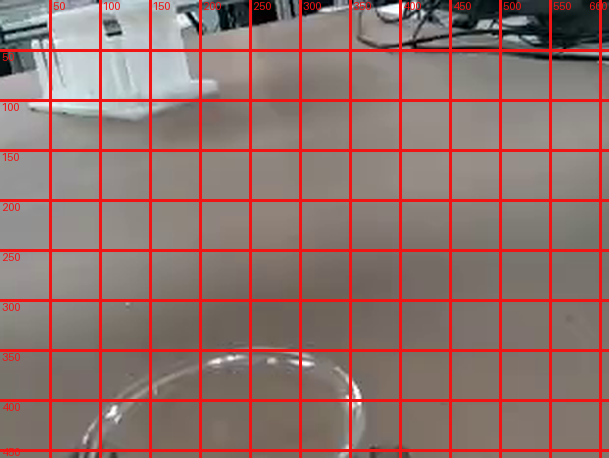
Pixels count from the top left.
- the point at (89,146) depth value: 63.0 cm
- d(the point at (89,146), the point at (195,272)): 32.8 cm
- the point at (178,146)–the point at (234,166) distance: 9.7 cm
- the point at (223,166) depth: 50.3 cm
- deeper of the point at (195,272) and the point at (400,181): the point at (400,181)
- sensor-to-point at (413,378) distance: 23.7 cm
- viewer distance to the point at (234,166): 49.9 cm
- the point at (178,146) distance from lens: 57.9 cm
